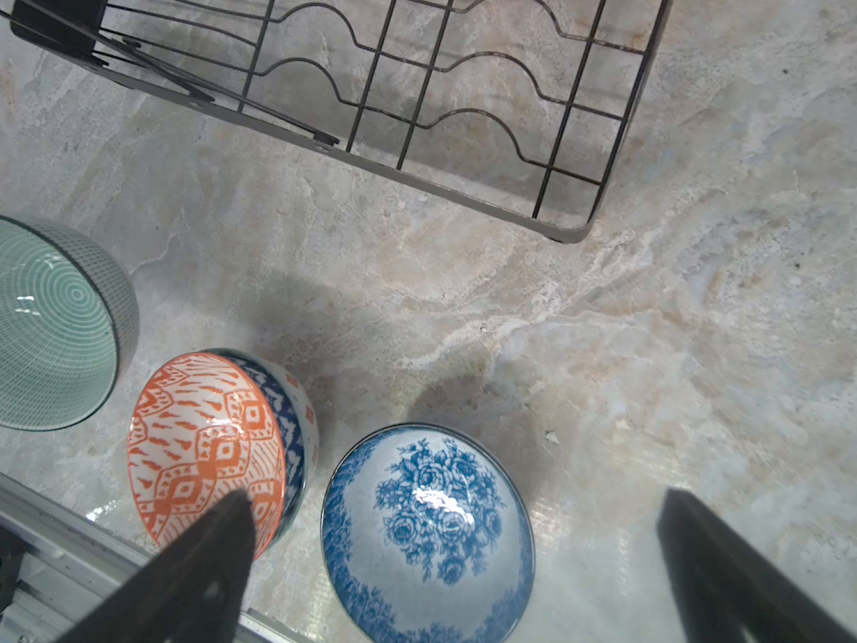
[request] From the point of view of a person staring straight into this camera, is the green patterned bowl located at (23,350) toward their left or right?
[reply] right
[request] Does a rightward nudge carry the green patterned bowl located at (23,350) toward the centre or away from the centre of the image?
[reply] toward the centre
